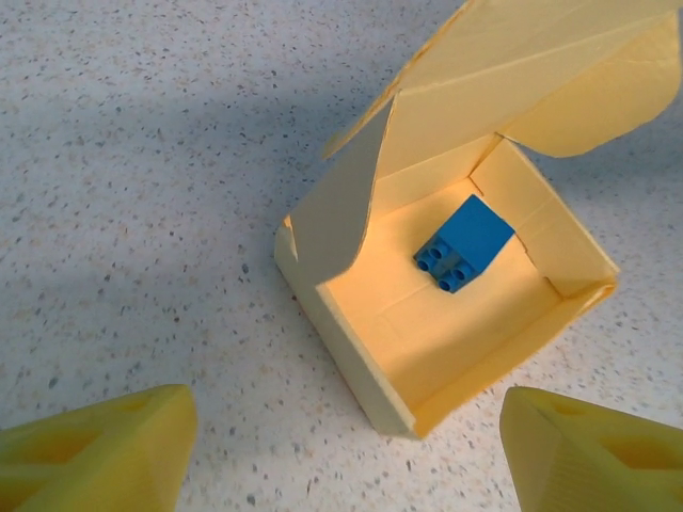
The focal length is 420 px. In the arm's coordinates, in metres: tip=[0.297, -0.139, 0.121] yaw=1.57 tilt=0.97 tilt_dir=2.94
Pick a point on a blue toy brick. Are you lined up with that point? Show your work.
Blue toy brick: at (471, 239)
Where the gripper would land, going straight down: (281, 436)
Error right in the picture: about 0.088 m
Error up in the picture: about 0.095 m
Picture right, in the arm's axes = (cos(yaw), sin(yaw)) = (cos(1.57), sin(1.57)) = (0.001, 1.000)
Picture up, in the arm's axes = (-sin(yaw), cos(yaw)) = (-1.000, 0.001)
Move = error right * picture right + error up * picture up = 0.088 * (0.001, 1.000) + 0.095 * (-1.000, 0.001) = (-0.095, 0.088) m
New position = tip + move = (0.297, -0.139) + (-0.095, 0.088) = (0.202, -0.051) m
Distance to move = sqrt((-0.095)^2 + 0.088^2) = 0.129 m
Lined up (within 0.02 m)? 0.129 >= 0.02, so no
